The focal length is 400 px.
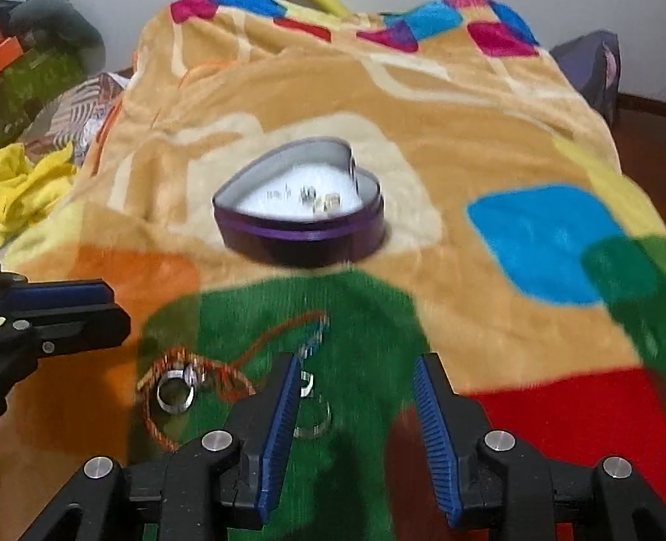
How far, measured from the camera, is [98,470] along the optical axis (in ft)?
0.21

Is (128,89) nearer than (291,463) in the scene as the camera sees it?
No

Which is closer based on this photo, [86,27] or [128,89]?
[128,89]

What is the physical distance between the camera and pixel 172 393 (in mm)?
180

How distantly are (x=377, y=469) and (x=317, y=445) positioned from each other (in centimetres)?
2.7

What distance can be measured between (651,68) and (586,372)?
1832 millimetres

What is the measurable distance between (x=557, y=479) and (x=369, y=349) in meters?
0.12

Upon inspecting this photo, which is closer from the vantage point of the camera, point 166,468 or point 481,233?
point 166,468

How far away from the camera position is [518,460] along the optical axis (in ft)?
0.22

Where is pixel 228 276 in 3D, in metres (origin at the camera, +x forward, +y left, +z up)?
(0.234, 0.062, -0.004)

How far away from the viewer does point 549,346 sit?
16.1 cm

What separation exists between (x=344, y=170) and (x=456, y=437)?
213 mm

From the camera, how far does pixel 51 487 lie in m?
0.14

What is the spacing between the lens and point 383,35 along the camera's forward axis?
663 mm

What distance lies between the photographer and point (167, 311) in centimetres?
21.5

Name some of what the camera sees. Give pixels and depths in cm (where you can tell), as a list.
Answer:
- thin hoop (315, 419)
- multicoloured fleece blanket (494, 150): 27.0 cm

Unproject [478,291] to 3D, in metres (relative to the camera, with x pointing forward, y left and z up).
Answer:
(0.194, -0.074, -0.011)

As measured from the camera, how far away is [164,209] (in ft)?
0.94
